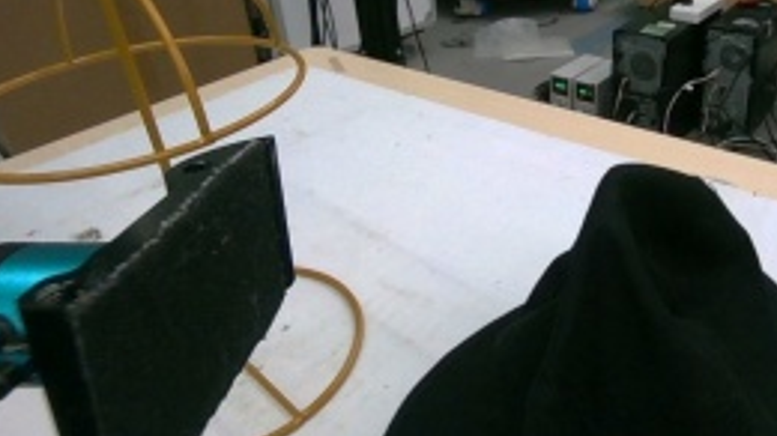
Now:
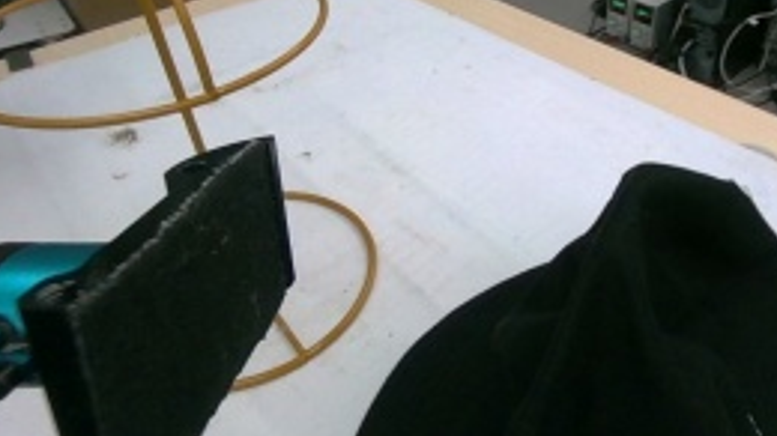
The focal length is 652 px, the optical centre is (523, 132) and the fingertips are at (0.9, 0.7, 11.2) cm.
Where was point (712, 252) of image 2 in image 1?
[690, 245]
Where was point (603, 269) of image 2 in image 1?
[598, 245]
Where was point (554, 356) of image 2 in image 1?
[562, 330]
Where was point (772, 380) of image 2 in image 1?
[764, 364]
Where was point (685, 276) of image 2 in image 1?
[668, 269]
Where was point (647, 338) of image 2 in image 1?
[645, 296]
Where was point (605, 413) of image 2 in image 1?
[617, 376]
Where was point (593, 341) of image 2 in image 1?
[596, 310]
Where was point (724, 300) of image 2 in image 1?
[707, 289]
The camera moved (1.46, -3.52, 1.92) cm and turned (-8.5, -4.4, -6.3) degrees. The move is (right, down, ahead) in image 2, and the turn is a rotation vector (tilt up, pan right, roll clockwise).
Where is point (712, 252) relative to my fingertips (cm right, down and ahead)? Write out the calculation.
Same point in image 1: (690, 245)
Lens distortion: small
With the camera's turn undone = (690, 245) rotated by (8.5, 4.4, 6.3) degrees = (733, 169)
Shift in y = 169 - 252 = -83 px
Pixels from centre = 169 - 132 = 37 px
Depth = (focal length × move down - pixels from centre × move ahead) / shift = (652 × (-3.52) - 37 × 1.92) / (-83) = (-2295.04 - 71.04) / (-83) = -2366.08 / (-83) = 28.5 cm
Right of the camera = (x - centre x) × depth / focal length = (712 - 523) × 28.5 / 652 = 8.3 cm
Down from the camera = (y - centre y) × depth / focal length = (252 - 132) × 28.5 / 652 = 5.2 cm
From the fingertips = (right, down, depth) - fingertips = (8.3, 5.2, 28.5) - (0.9, 0.7, 11.2) = (7.4, 4.5, 17.3) cm
Between the fingers? no
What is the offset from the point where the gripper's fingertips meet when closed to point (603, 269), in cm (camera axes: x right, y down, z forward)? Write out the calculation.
Same point in image 1: (598, 245)
Lens distortion: small
With the camera's turn undone = (598, 245) rotated by (8.5, 4.4, 6.3) degrees = (640, 158)
Shift in y = 158 - 269 = -111 px
Pixels from centre = 158 - 132 = 26 px
Depth = (focal length × move down - pixels from centre × move ahead) / shift = (652 × (-3.52) - 26 × 1.92) / (-111) = (-2295.04 - 49.92) / (-111) = -2344.96 / (-111) = 21.1 cm
Right of the camera = (x - centre x) × depth / focal length = (603 - 523) × 21.1 / 652 = 2.6 cm
Down from the camera = (y - centre y) × depth / focal length = (269 - 132) × 21.1 / 652 = 4.4 cm
From the fingertips = (right, down, depth) - fingertips = (2.6, 4.4, 21.1) - (0.9, 0.7, 11.2) = (1.7, 3.7, 9.9) cm
Between the fingers? no
